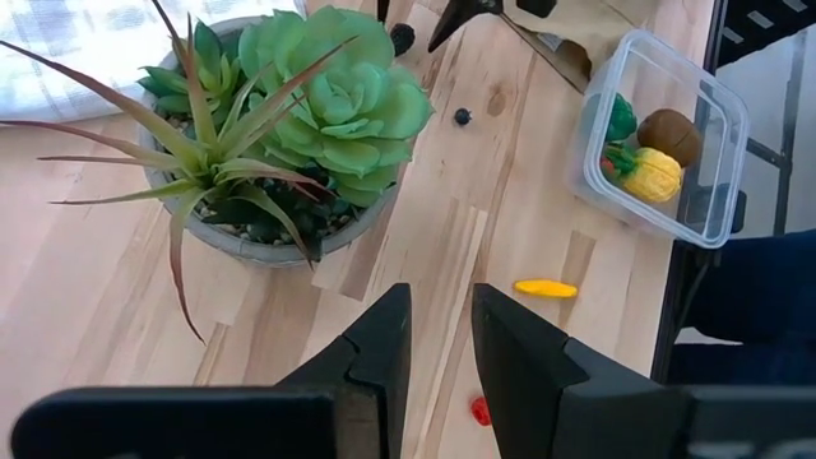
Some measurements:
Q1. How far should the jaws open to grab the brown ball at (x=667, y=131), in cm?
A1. About 4.3 centimeters, judging by the image.

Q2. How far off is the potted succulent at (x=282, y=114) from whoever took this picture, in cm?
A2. Estimated at 15.2 centimeters.

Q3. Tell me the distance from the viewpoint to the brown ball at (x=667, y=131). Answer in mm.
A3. It's 420 millimeters away.

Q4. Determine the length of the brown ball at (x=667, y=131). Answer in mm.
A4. It comes to about 67 millimeters.

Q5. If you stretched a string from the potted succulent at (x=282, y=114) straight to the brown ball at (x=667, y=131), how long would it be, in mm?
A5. Close to 414 millimeters.

